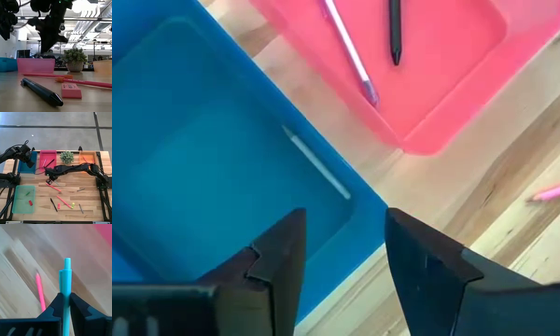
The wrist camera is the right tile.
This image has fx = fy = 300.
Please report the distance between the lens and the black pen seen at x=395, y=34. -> Roughly 27.3 centimeters
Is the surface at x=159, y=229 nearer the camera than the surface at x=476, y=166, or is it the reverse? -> The surface at x=159, y=229
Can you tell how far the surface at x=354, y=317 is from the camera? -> Roughly 28.3 centimeters
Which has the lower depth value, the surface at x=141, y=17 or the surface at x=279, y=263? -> The surface at x=279, y=263
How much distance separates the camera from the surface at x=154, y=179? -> Roughly 25.4 centimeters
